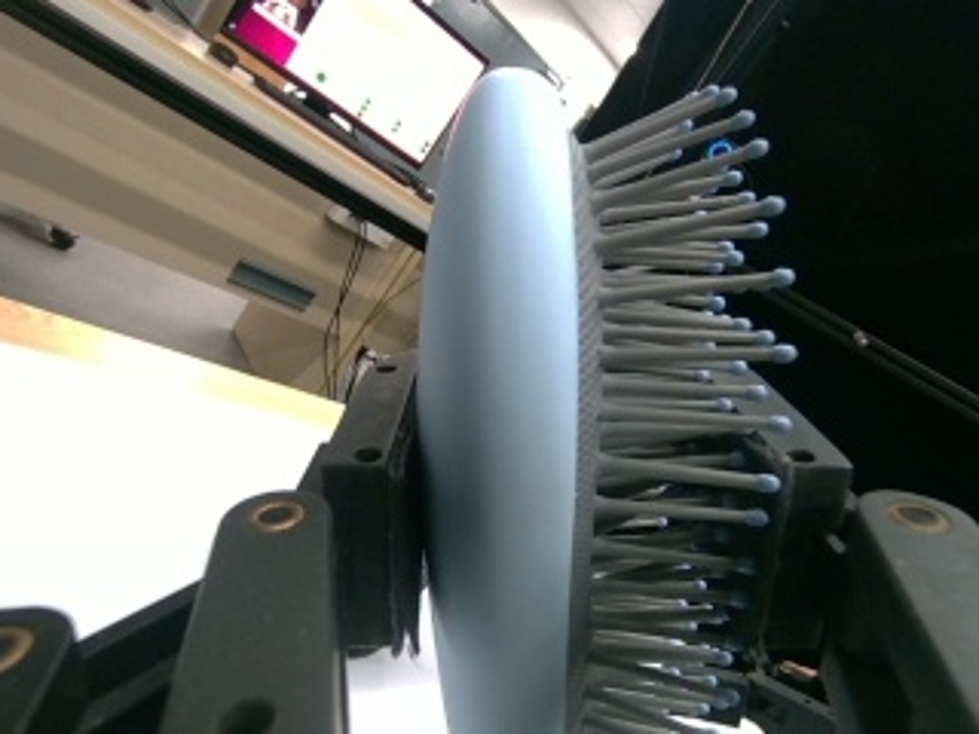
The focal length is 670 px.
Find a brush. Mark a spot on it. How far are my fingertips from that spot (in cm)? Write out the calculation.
Where the fingertips would meet: at (544, 411), depth ≈ 11.4 cm
Brush: at (619, 634), depth ≈ 8.4 cm
Ahead = object depth − fingertip depth = 8.4 − 11.4 = -3.0 cm
Right of the fingertips ≈ 0.7 cm
Down from the fingertips ≈ 2.7 cm
Total distance = √(ahead² + right² + down²) = √((-3.0)² + 0.7² + 2.7²) = 4.1 cm
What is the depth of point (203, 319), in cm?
213.4
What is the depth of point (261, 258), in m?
1.53
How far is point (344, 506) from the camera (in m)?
0.08
